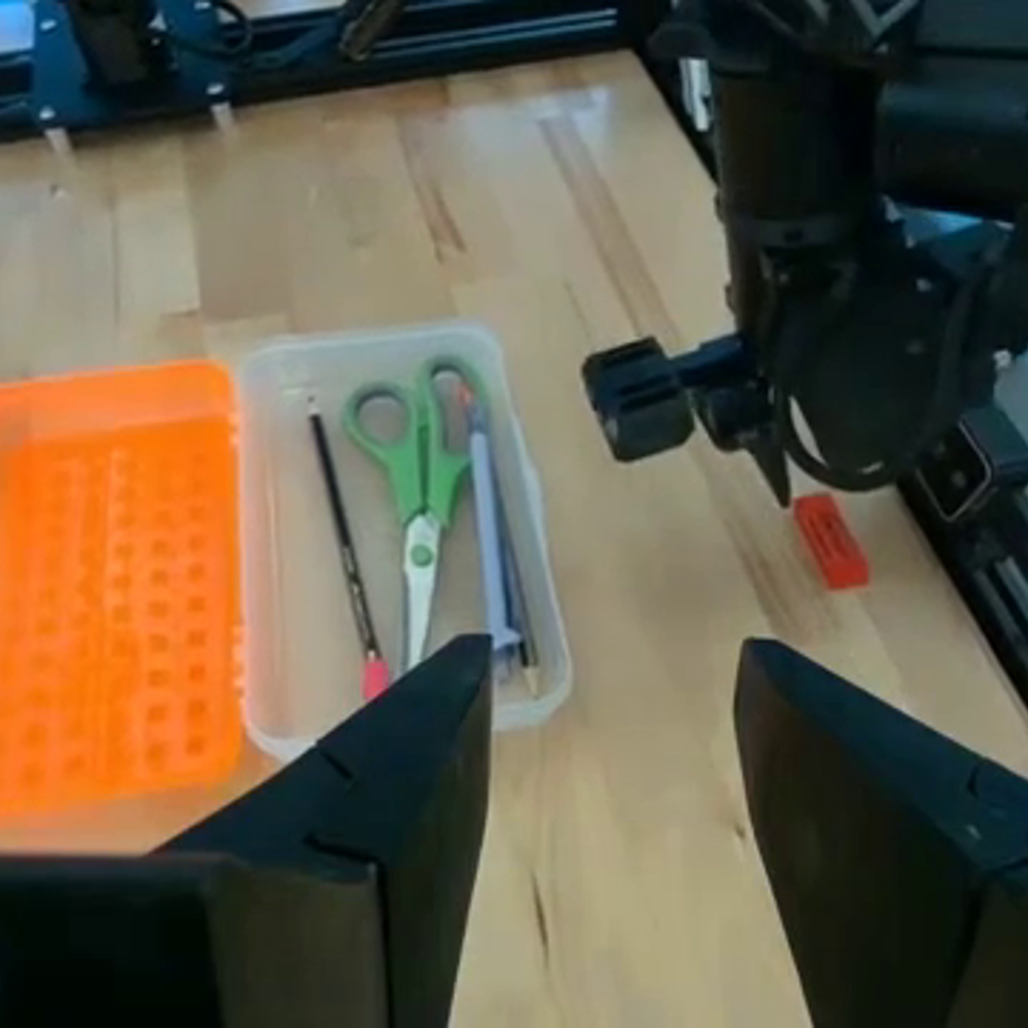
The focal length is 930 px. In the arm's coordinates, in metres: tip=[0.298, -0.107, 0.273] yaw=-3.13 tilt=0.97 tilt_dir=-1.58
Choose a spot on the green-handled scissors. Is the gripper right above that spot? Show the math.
Green-handled scissors: at (426, 469)
Going straight down, the gripper lands at: (543, 1023)
Gap right in the picture ≈ -0.055 m
Gap up in the picture ≈ 0.237 m
Picture right, in the arm's axes = (cos(yaw), sin(yaw)) = (cos(-3.13), sin(-3.13)) = (-1.000, -0.012)
Picture up, in the arm's axes = (-sin(yaw), cos(yaw)) = (0.012, -1.000)
Move = gap right * picture right + gap up * picture up = -0.055 * (-1.000, -0.012) + 0.237 * (0.012, -1.000) = (0.058, -0.236) m
New position = tip + move = (0.298, -0.107) + (0.058, -0.236) = (0.356, -0.343) m
Distance to move = sqrt(0.058^2 + (-0.236)^2) = 0.243 m
Lined up (within 0.02 m)? 0.243 >= 0.02, so no
